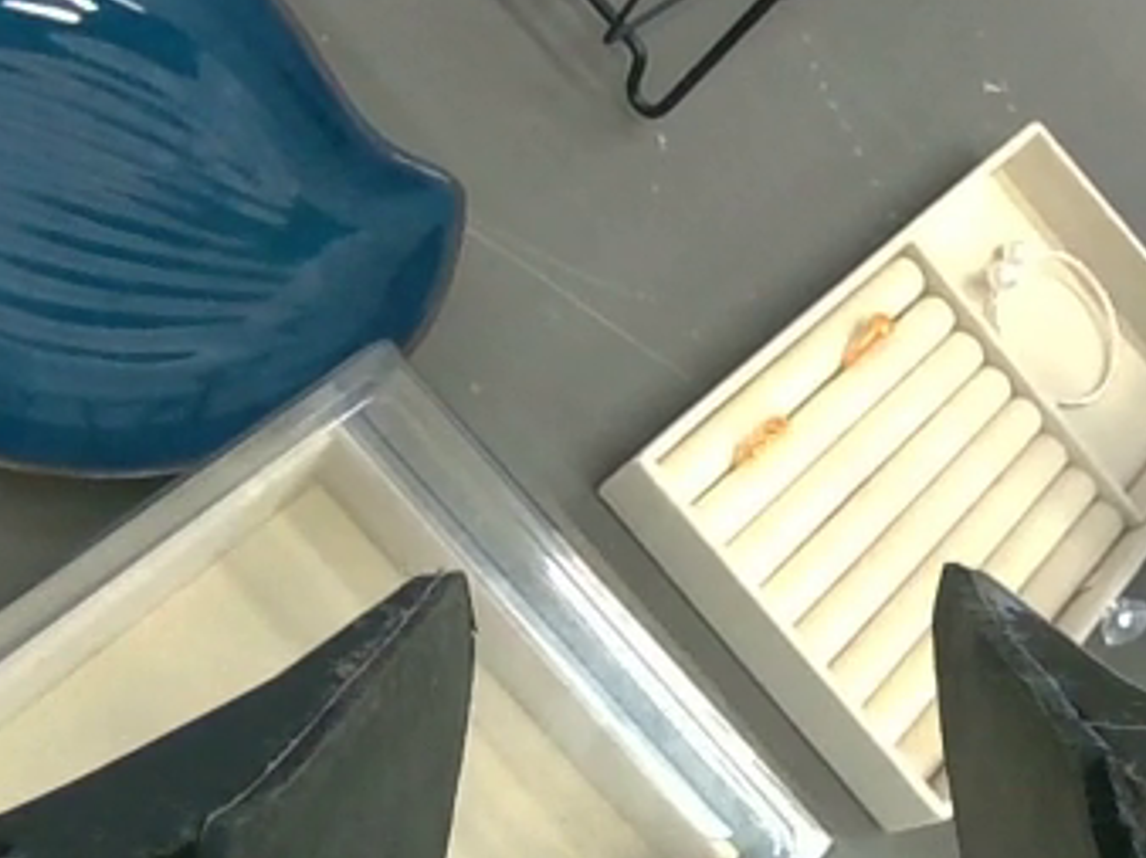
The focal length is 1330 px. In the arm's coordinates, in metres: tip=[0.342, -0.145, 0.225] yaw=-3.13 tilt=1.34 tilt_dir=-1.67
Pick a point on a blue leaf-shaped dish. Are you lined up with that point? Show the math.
Blue leaf-shaped dish: pixel (18, 144)
Going straight down, the gripper lands at: (361, 856)
Offset right in the image ≈ -0.109 m
Offset up in the image ≈ 0.164 m
Image right, in the arm's axes = (cos(yaw), sin(yaw)) = (cos(-3.13), sin(-3.13)) = (-1.000, -0.012)
Image up, in the arm's axes = (-sin(yaw), cos(yaw)) = (0.012, -1.000)
Move = offset right × image right + offset up × image up = -0.109 × (-1.000, -0.012) + 0.164 × (0.012, -1.000) = (0.111, -0.163) m
New position = tip + move = (0.342, -0.145) + (0.111, -0.163) = (0.453, -0.308) m
Distance to move = √(0.111² + (-0.163)²) = 0.197 m
Lined up (within 0.02 m)? 0.197 ≥ 0.02, so no
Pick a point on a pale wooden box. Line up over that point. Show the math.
Pale wooden box: pixel (812, 534)
Going straight down, the gripper lands at: (361, 856)
Offset right in the image ≈ 0.121 m
Offset up in the image ≈ 0.099 m
Image right, in the arm's axes = (cos(yaw), sin(yaw)) = (cos(-3.13), sin(-3.13)) = (-1.000, -0.012)
Image up, in the arm's axes = (-sin(yaw), cos(yaw)) = (0.012, -1.000)
Move = offset right × image right + offset up × image up = 0.121 × (-1.000, -0.012) + 0.099 × (0.012, -1.000) = (-0.120, -0.100) m
New position = tip + move = (0.342, -0.145) + (-0.120, -0.100) = (0.222, -0.245) m
Distance to move = √((-0.120)² + (-0.100)²) = 0.156 m
Lined up before the move (within 0.02 m)? 0.156 ≥ 0.02, so no
